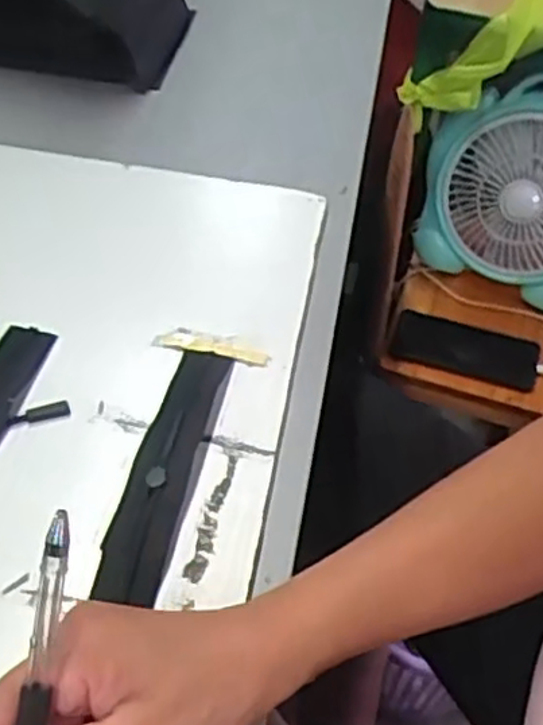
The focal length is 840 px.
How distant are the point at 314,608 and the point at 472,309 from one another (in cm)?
74.9

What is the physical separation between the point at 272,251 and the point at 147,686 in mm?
419

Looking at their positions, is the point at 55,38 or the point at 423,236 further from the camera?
the point at 423,236

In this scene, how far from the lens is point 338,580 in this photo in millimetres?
356

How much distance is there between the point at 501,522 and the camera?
1.250ft

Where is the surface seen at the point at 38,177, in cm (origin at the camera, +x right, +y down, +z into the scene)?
(-16.7, -13.0, 62.4)

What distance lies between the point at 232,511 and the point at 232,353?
0.116 meters

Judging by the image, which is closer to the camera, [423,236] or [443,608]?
[443,608]

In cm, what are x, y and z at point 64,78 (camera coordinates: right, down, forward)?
(-17.5, -23.5, 74.6)

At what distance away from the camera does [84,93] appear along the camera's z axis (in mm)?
767

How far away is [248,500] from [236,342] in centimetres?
11.6

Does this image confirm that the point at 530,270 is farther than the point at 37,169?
Yes

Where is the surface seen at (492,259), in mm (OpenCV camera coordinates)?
(267, -120, 1042)

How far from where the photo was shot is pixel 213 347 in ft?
1.702

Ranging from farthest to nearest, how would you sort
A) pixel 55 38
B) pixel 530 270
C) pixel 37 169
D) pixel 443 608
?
pixel 530 270, pixel 55 38, pixel 37 169, pixel 443 608

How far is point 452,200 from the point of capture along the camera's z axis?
1035 mm

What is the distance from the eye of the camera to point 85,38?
70.0cm

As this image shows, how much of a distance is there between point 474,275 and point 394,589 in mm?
755

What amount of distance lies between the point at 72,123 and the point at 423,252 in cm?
46.9

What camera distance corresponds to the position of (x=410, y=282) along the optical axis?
107.8cm

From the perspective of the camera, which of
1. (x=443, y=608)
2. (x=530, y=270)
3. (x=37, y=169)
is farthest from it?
(x=530, y=270)

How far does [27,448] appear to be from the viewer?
1.494 ft

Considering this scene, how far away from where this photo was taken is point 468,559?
37.5cm
